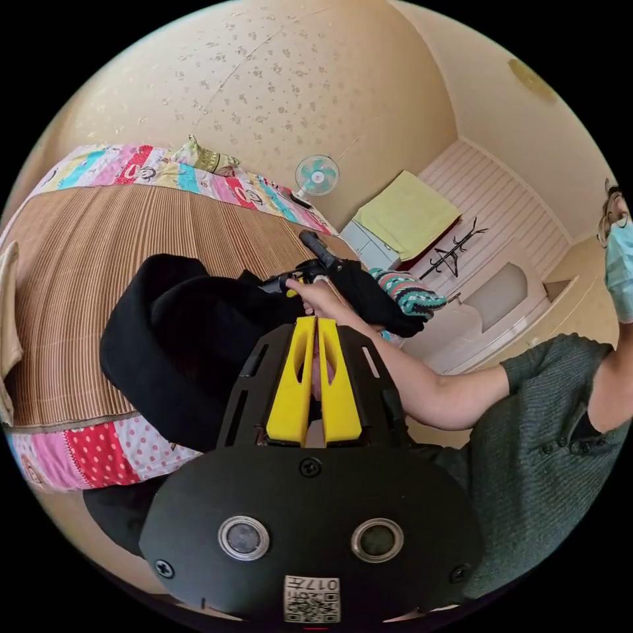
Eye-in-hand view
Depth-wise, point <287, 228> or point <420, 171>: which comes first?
Point <287, 228>.

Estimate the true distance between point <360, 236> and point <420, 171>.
About 143 centimeters.

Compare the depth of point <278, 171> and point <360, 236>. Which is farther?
Point <360, 236>.

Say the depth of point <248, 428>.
About 6 centimeters.

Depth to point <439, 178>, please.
About 175 centimeters.

